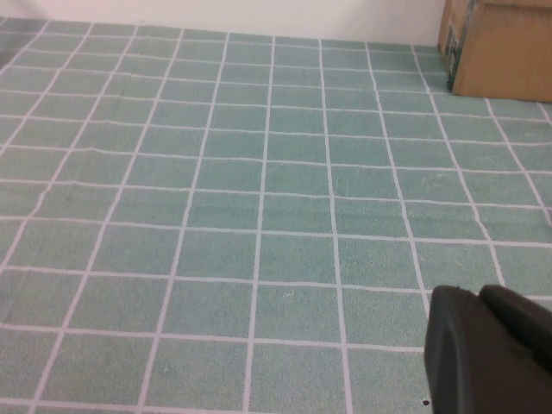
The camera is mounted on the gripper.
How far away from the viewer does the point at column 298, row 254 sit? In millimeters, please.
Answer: approx. 334 mm
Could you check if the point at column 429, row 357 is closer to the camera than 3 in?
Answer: no
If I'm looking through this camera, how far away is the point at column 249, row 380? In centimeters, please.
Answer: approx. 27 cm
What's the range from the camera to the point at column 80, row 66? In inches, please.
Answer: approx. 21 in
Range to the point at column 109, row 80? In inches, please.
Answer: approx. 20 in
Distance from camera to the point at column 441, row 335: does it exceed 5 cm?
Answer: yes
